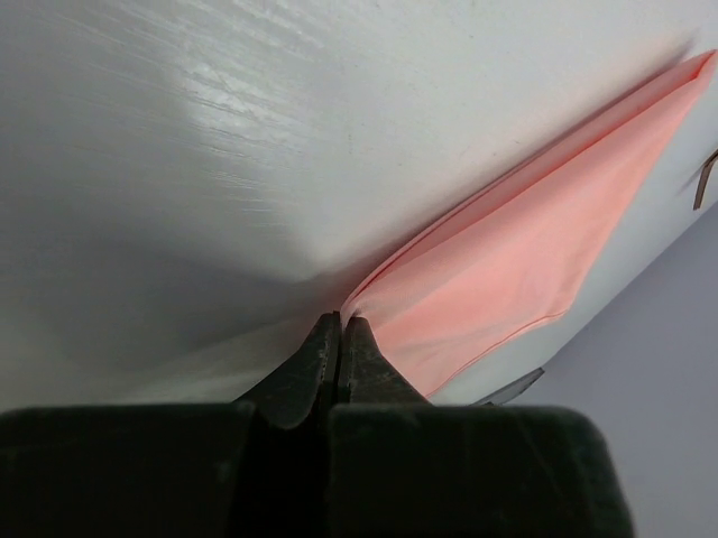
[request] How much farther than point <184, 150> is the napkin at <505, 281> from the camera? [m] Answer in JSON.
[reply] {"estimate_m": 0.165}
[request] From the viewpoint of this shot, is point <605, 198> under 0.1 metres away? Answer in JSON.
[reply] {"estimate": false}
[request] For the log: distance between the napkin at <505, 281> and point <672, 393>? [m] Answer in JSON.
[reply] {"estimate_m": 0.647}
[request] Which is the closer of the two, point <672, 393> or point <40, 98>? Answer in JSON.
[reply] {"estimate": "point <40, 98>"}
